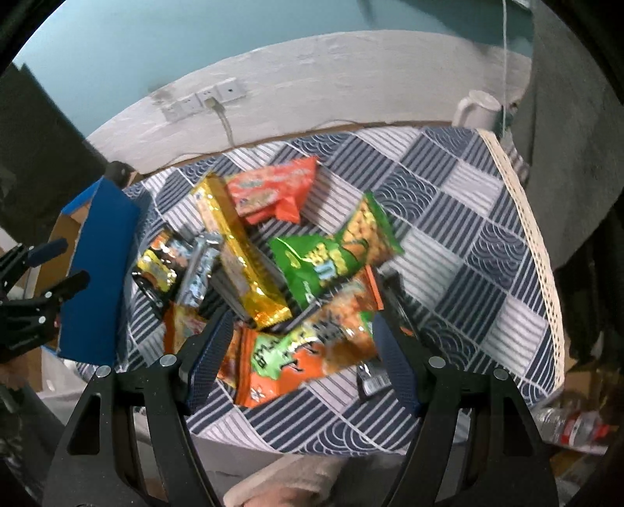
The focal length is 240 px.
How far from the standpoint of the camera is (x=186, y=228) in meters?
0.33

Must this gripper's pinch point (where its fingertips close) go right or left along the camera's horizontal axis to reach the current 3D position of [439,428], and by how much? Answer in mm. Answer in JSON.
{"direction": "right", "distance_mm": 36}

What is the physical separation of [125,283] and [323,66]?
0.79 metres

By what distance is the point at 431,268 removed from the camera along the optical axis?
24.7cm

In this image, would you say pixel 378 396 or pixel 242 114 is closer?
pixel 378 396

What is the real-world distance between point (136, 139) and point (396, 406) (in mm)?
1230

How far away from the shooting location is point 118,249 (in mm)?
326

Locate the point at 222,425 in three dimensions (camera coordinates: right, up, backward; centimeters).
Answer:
(-8.4, -18.1, -19.6)

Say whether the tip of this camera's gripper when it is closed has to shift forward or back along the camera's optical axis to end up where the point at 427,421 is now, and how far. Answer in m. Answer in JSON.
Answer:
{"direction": "back", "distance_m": 0.082}

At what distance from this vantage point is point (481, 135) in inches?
10.70

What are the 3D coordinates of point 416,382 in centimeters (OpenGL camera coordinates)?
(3.7, -4.2, -6.4)

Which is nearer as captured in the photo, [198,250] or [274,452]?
[274,452]

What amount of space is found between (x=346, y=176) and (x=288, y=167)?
0.08 m

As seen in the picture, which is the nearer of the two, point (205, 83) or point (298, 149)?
point (298, 149)

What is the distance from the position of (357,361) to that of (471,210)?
0.24 m

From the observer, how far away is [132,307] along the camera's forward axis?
28.4 centimetres

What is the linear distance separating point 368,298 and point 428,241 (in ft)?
0.44

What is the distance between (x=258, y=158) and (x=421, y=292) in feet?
0.96

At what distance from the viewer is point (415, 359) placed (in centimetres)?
7.3

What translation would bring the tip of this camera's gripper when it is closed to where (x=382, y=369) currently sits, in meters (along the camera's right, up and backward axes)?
(0.070, -0.066, -0.057)

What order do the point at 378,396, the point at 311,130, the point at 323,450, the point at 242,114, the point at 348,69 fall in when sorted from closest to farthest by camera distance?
1. the point at 323,450
2. the point at 378,396
3. the point at 348,69
4. the point at 242,114
5. the point at 311,130

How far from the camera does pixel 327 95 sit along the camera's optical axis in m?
0.70

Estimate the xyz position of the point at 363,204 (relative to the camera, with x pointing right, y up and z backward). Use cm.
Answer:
(6.5, 5.2, -24.7)

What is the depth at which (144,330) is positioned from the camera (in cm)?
26.8

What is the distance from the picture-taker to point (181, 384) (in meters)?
0.07

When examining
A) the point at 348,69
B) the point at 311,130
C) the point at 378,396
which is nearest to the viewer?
the point at 378,396

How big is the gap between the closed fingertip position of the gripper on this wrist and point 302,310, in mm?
134
